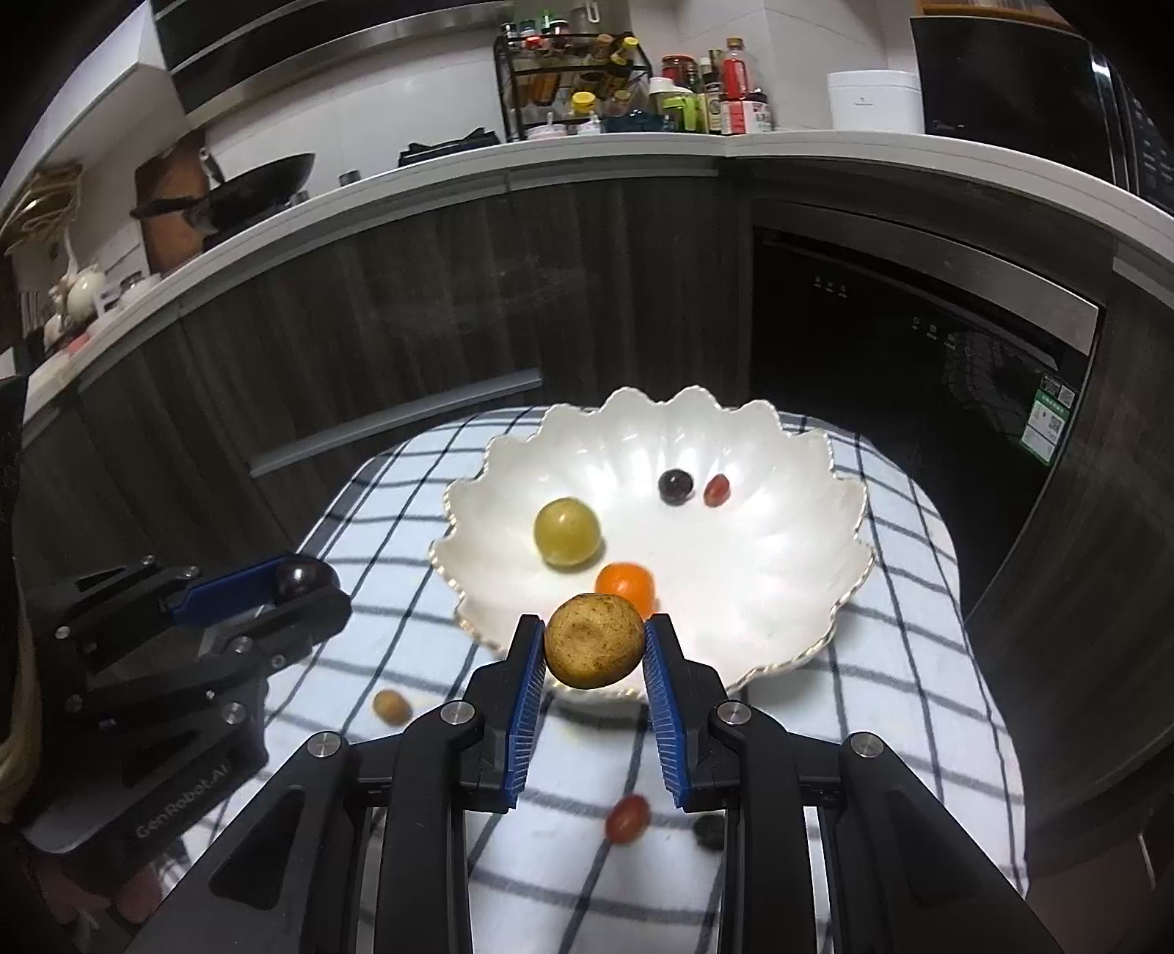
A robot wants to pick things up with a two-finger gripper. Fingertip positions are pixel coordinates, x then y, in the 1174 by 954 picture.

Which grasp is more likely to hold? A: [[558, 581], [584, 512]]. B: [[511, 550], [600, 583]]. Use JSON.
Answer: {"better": "A", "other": "slips"}

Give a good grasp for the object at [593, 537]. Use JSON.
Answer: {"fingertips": [[525, 568], [609, 519]]}

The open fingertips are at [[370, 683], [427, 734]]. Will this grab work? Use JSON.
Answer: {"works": true}

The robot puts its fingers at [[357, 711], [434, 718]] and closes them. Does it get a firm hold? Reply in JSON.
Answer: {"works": true}

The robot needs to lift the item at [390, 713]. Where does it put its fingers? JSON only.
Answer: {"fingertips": [[374, 733], [415, 688]]}

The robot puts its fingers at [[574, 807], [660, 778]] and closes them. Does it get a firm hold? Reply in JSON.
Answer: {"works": false, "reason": "slips"}

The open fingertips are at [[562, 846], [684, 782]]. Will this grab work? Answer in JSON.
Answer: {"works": true}

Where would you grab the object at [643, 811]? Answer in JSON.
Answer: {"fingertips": [[583, 834], [671, 805]]}

